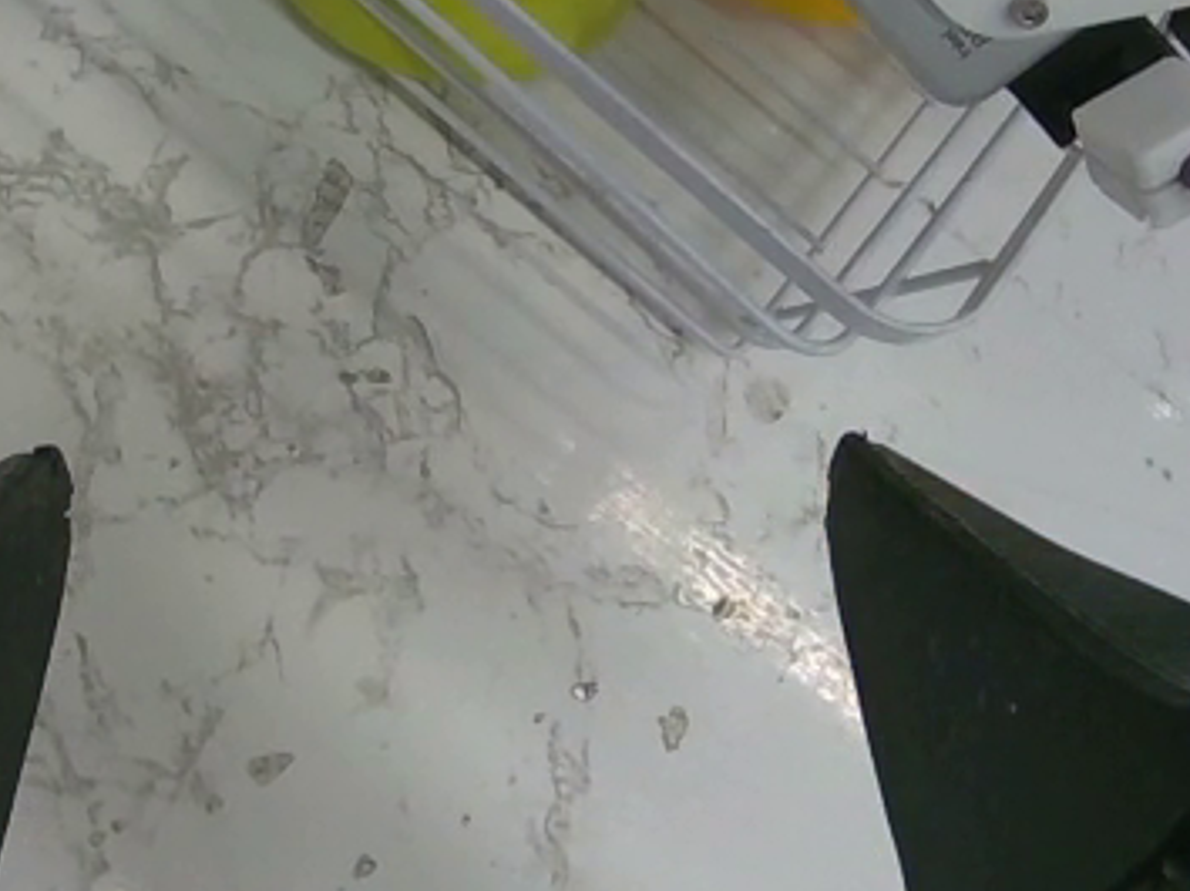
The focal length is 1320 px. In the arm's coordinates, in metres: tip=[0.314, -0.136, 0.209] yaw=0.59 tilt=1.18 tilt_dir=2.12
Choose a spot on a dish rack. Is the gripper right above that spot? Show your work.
Dish rack: at (879, 183)
Going straight down, the gripper lands at: (369, 613)
Error right in the image: about 0.149 m
Error up in the image: about 0.126 m
Image right, in the arm's axes = (cos(yaw), sin(yaw)) = (cos(0.59), sin(0.59)) = (0.831, 0.556)
Image up, in the arm's axes = (-sin(yaw), cos(yaw)) = (-0.556, 0.831)
Move = error right * image right + error up * image up = 0.149 * (0.831, 0.556) + 0.126 * (-0.556, 0.831) = (0.054, 0.188) m
Goal = tip + move = (0.314, -0.136) + (0.054, 0.188) = (0.368, 0.052) m
Distance to move = sqrt(0.054^2 + 0.188^2) = 0.196 m
Lined up (within 0.02 m)? 0.196 >= 0.02, so no
